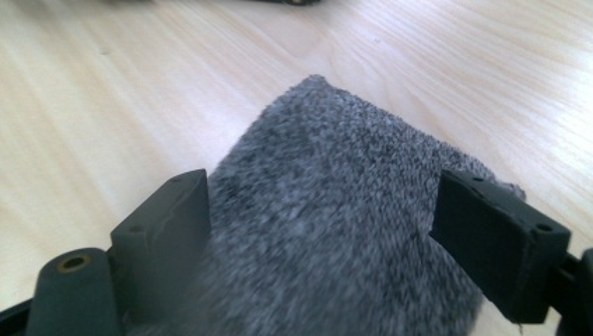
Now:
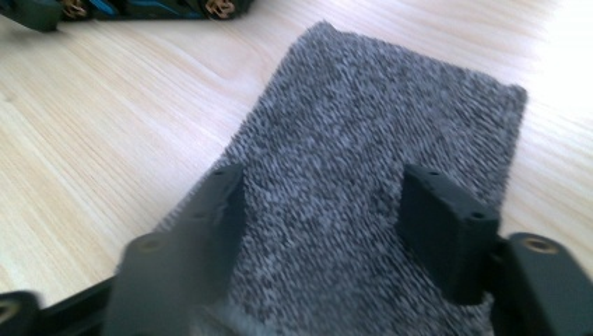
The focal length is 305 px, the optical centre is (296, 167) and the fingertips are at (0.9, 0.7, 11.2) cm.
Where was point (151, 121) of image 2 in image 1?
[228, 85]
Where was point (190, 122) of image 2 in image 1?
[262, 90]
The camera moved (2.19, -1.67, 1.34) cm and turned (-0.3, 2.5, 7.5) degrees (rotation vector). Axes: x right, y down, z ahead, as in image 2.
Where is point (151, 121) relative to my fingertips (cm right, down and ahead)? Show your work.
Match in image 1: (228, 85)
Lens distortion: small
Without the rotation = (228, 85) rotated by (0.3, -2.5, -7.5) degrees = (203, 93)
Shift in x = 203 - 151 = 52 px
Pixels from centre = 203 - 296 = -93 px
Depth = (focal length * move right - pixels from centre * move ahead) / shift = (305 * 2.19 - (-93) * 1.34) / 52 = (667.95 - (-124.62)) / 52 = 792.57 / 52 = 15.2 cm
Right of the camera = (x - centre x) * depth / focal length = (151 - 296) * 15.2 / 305 = -7.2 cm
Down from the camera = (y - centre y) * depth / focal length = (121 - 167) * 15.2 / 305 = -2.3 cm
From the fingertips = (right, down, depth) - fingertips = (-7.2, -2.3, 15.2) - (0.9, 0.7, 11.2) = (-8.1, -3.0, 4.0) cm
Between the fingers? no
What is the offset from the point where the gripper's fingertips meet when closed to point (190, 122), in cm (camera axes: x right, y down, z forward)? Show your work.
Match in image 1: (262, 90)
Lens distortion: small
Without the rotation = (262, 90) rotated by (0.3, -2.5, -7.5) degrees = (238, 94)
Shift in x = 238 - 190 = 48 px
Pixels from centre = 238 - 296 = -58 px
Depth = (focal length * move right - pixels from centre * move ahead) / shift = (305 * 2.19 - (-58) * 1.34) / 48 = (667.95 - (-77.72)) / 48 = 745.67 / 48 = 15.5 cm
Right of the camera = (x - centre x) * depth / focal length = (190 - 296) * 15.5 / 305 = -5.4 cm
Down from the camera = (y - centre y) * depth / focal length = (122 - 167) * 15.5 / 305 = -2.3 cm
From the fingertips = (right, down, depth) - fingertips = (-5.4, -2.3, 15.5) - (0.9, 0.7, 11.2) = (-6.3, -3.0, 4.3) cm
Between the fingers? no
